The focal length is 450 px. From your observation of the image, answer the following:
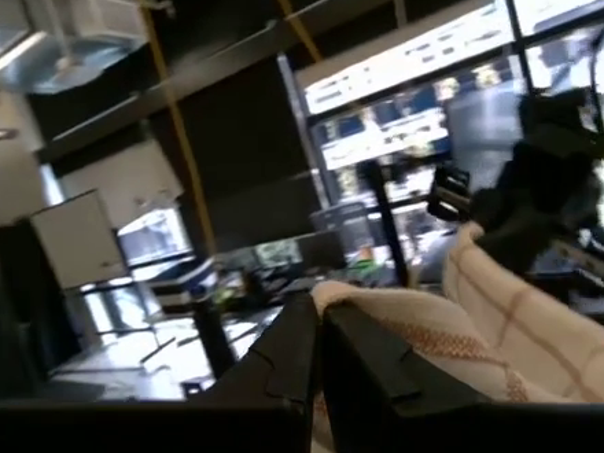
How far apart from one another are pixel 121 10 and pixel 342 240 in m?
1.99

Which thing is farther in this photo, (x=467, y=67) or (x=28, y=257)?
(x=28, y=257)

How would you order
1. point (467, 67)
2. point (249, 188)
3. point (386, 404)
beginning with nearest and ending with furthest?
point (386, 404)
point (467, 67)
point (249, 188)

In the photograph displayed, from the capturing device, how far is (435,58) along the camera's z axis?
9.061 feet

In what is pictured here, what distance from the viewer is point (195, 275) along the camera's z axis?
2.59m

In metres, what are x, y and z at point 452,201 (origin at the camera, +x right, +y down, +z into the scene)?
(0.150, -0.025, 0.455)

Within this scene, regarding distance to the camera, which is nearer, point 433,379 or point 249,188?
point 433,379

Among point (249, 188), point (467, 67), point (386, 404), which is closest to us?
point (386, 404)

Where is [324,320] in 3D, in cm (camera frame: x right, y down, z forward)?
(0.4, 1.9, 9.0)

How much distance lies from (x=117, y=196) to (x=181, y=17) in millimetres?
1627

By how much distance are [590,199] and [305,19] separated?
2.77 m

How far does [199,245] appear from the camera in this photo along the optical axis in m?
3.69

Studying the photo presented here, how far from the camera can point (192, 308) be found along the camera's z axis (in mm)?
2360

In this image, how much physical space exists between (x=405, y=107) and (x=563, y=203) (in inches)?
104.91

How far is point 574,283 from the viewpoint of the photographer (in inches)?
15.33

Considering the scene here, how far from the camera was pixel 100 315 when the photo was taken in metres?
4.21

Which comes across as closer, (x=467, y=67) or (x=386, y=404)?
(x=386, y=404)

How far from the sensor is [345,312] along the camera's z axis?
0.09 m

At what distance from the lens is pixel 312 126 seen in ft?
10.34

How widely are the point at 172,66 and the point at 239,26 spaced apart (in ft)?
2.00

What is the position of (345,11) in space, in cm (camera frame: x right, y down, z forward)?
(26.0, -131.6, 276.3)

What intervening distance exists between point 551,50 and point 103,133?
3244mm

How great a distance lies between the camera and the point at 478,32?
8.692ft
